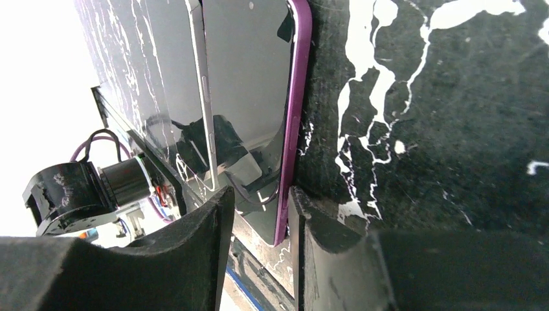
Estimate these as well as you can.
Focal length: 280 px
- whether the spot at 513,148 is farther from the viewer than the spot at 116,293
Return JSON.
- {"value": true}
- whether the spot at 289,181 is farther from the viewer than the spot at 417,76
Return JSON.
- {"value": true}
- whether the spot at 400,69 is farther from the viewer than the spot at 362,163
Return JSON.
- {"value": false}
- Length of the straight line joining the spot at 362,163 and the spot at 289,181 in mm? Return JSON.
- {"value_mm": 47}
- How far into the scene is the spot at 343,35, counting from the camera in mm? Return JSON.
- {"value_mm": 97}
